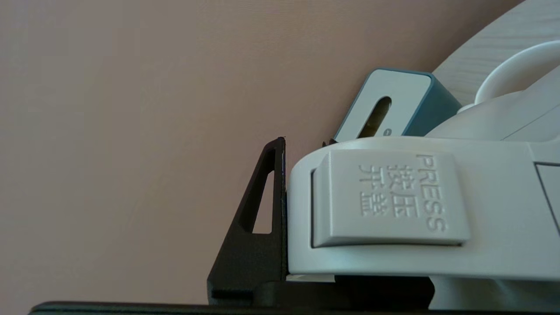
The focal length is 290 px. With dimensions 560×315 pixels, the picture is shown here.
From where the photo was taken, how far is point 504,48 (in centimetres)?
38.6

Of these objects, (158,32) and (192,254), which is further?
(192,254)

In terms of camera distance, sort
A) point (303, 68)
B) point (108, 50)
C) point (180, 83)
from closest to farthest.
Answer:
point (108, 50) → point (180, 83) → point (303, 68)

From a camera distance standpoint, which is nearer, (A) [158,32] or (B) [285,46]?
(A) [158,32]

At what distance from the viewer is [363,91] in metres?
0.445

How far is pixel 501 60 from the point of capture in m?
0.383

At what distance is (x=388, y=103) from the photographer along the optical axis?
39.5cm

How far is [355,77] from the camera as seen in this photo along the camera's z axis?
17.35 inches

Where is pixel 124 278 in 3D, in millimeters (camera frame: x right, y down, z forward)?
(-252, 188, 452)

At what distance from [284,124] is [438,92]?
0.209m

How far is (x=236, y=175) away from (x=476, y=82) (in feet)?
1.220

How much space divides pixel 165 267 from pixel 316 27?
1.438 feet

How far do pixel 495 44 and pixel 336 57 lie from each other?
0.222 m

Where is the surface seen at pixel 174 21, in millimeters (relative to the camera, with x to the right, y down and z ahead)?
(-120, -157, 318)

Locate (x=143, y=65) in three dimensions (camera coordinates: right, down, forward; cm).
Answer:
(-15.9, -11.0, 32.6)

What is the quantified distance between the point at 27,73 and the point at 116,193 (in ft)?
0.550

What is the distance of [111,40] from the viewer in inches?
11.98

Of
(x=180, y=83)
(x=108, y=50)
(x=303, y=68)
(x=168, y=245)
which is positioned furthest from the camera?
(x=168, y=245)

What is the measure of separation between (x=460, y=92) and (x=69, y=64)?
0.499m

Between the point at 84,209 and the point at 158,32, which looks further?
the point at 84,209

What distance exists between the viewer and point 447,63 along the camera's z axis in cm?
45.1

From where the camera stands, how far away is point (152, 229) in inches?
16.90

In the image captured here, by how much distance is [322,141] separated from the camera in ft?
1.535
